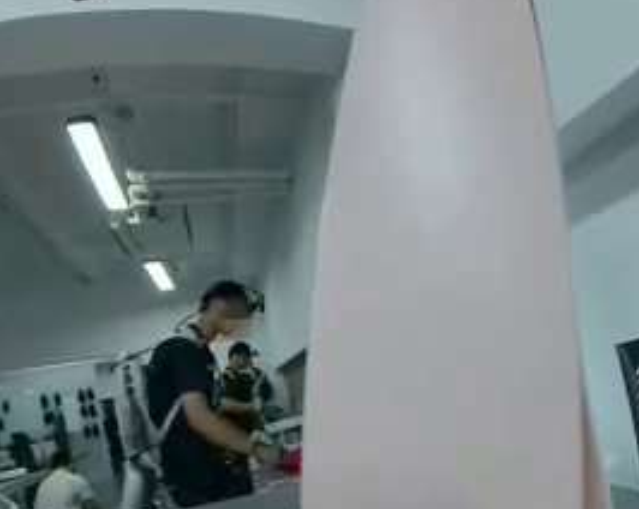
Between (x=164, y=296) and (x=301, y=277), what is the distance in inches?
150.97

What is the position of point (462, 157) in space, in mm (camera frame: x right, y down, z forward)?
(27, -20, 67)

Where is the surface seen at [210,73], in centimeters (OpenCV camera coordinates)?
(-80.1, -123.0, 253.1)

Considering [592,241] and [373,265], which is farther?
[592,241]

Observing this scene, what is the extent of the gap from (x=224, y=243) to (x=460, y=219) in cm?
558.8

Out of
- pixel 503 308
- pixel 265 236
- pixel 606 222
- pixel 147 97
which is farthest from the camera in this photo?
pixel 265 236

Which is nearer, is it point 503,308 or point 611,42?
point 503,308

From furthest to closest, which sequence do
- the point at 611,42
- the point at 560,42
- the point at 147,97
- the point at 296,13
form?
the point at 147,97, the point at 296,13, the point at 560,42, the point at 611,42

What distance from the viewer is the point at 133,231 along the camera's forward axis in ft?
13.359

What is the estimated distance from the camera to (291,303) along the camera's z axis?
3.812 metres

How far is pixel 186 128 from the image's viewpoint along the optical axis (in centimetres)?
329.9

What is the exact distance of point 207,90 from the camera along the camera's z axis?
266.8 centimetres

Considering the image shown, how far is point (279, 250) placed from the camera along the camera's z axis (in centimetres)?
415.5

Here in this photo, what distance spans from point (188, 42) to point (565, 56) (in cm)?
106.7

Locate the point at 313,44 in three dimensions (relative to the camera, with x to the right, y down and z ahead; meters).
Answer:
(-0.054, -0.697, 1.184)

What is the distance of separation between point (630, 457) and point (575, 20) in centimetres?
96.2

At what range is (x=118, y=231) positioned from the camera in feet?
13.237

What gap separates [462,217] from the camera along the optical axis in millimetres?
63

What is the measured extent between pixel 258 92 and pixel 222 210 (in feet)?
6.646

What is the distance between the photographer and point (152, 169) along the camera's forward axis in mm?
3761

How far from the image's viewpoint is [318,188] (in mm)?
2532

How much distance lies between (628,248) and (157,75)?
2.871 meters

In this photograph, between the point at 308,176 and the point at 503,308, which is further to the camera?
the point at 308,176
